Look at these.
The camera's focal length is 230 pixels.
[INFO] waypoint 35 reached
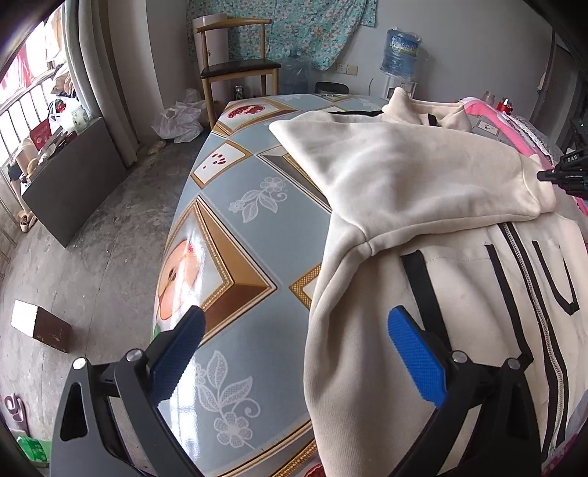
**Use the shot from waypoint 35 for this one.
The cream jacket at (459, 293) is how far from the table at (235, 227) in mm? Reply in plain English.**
Straight-line distance, the table at (235, 227) to the cream jacket at (459, 293): 180 mm.

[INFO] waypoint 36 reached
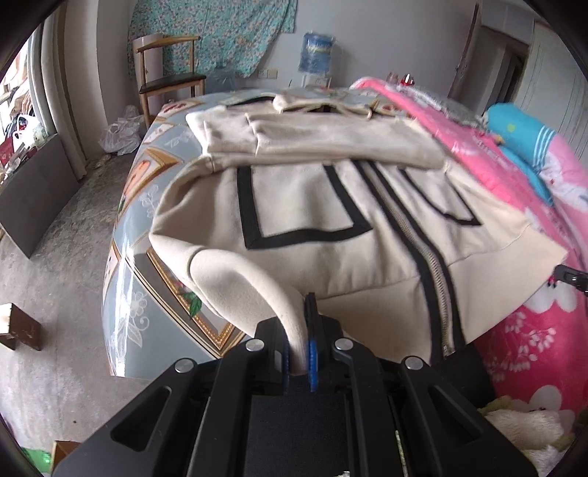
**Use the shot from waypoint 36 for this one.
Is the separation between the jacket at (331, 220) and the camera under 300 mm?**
Yep

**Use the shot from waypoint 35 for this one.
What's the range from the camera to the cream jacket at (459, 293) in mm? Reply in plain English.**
The estimated depth of the cream jacket at (459, 293) from the camera is 127 mm.

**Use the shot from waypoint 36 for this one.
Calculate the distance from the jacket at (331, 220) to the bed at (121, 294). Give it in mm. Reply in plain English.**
Between the jacket at (331, 220) and the bed at (121, 294), the distance is 210 mm.

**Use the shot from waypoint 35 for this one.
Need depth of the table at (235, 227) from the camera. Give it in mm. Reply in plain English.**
From the lens, the table at (235, 227) is about 178 mm away.

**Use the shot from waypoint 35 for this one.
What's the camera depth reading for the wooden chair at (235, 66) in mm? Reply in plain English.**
The wooden chair at (235, 66) lies at roughly 899 mm from the camera.

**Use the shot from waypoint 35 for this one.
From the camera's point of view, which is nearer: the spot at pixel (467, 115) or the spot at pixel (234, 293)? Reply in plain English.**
Checking the spot at pixel (467, 115) against the spot at pixel (234, 293), the one with less depth is the spot at pixel (234, 293).

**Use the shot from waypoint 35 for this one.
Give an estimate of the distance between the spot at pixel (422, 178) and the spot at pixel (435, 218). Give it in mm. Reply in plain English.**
Measured point to point, the spot at pixel (422, 178) and the spot at pixel (435, 218) are 55 mm apart.

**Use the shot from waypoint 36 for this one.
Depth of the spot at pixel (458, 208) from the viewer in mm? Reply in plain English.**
The picture puts the spot at pixel (458, 208) at a depth of 276 mm.

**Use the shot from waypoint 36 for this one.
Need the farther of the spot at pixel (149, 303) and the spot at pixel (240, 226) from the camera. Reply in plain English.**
Of the pair the spot at pixel (149, 303) and the spot at pixel (240, 226), the one farther out is the spot at pixel (240, 226).

